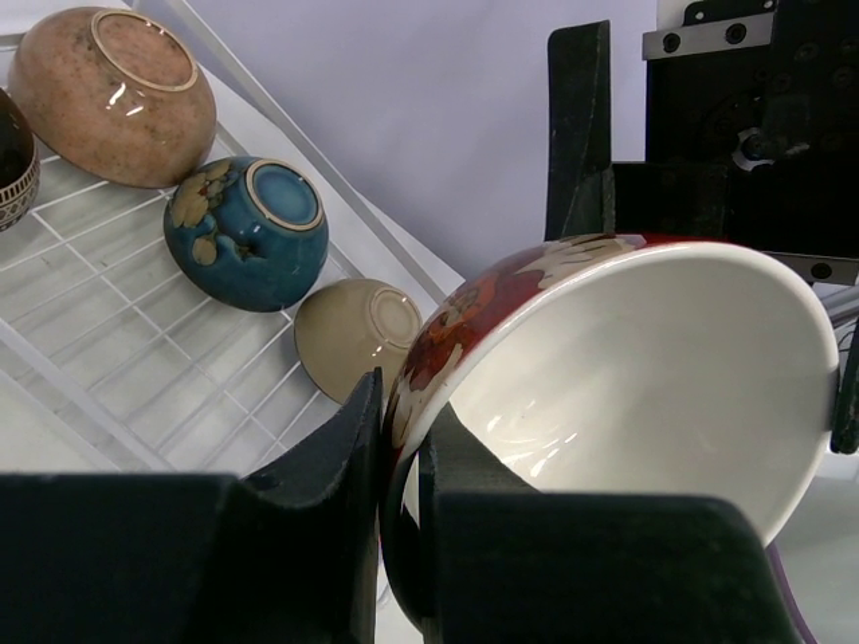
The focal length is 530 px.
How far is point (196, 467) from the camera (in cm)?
36.1
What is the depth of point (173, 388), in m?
0.374
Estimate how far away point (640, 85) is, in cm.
51.4
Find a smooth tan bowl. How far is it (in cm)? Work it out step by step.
Position in the image: (356, 325)
Edge pixels: (323, 392), (377, 281)
Apparent size = sqrt((377 - 323)^2 + (392 - 281)^2) = 123 px
True size: about 9.5 cm
Depth = focal length * true size / apparent size = 530 * 9.5 / 123 = 40.9 cm
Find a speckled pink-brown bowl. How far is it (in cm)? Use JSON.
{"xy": [105, 86], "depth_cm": 32.3}
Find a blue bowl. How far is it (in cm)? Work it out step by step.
Position in the image: (246, 224)
Edge pixels: (181, 185), (317, 276)
Apparent size = sqrt((317 - 181)^2 + (276 - 185)^2) = 164 px
True size: about 11.3 cm
Depth = focal length * true size / apparent size = 530 * 11.3 / 164 = 36.5 cm
